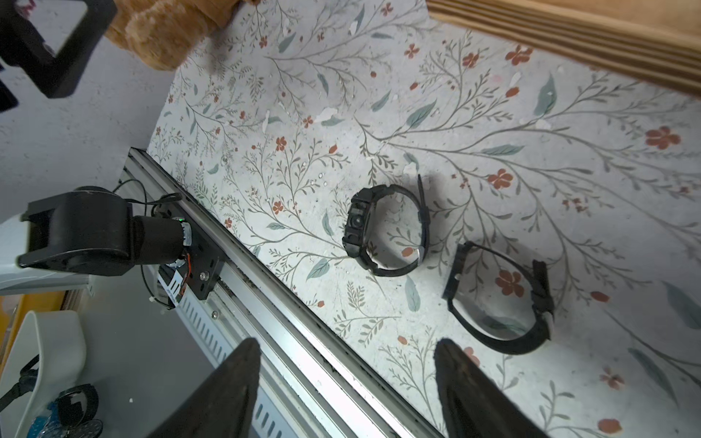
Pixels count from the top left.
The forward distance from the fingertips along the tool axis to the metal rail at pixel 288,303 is 13.9 centimeters.
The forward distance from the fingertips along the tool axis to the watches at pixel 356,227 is 10.2 centimeters.
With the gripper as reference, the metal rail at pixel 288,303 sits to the left.
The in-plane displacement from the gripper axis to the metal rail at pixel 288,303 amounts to 6.7 centimeters to the left and 11.5 centimeters down.
